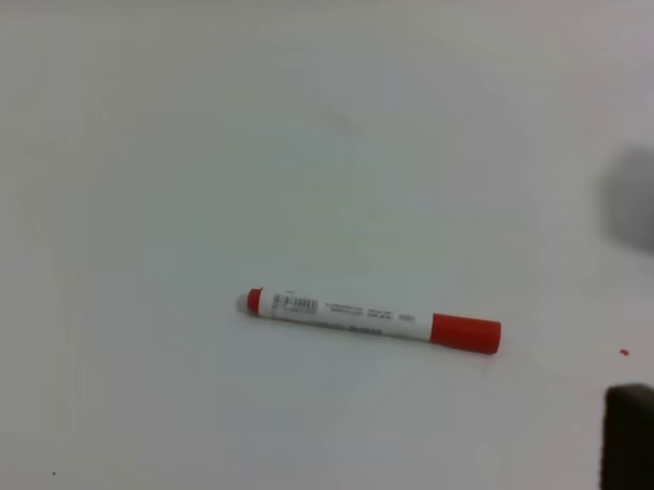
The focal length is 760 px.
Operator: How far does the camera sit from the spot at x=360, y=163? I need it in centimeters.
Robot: Its depth is about 51.0 cm.
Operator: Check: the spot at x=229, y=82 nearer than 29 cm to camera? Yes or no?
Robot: no
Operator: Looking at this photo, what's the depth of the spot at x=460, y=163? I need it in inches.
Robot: Depth: 20.2 in.
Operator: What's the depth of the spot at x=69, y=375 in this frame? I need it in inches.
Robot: It's 15.6 in away.
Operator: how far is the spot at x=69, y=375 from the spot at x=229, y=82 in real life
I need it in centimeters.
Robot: Approximately 25.9 cm.
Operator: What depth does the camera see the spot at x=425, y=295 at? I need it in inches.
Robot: About 17.3 in.
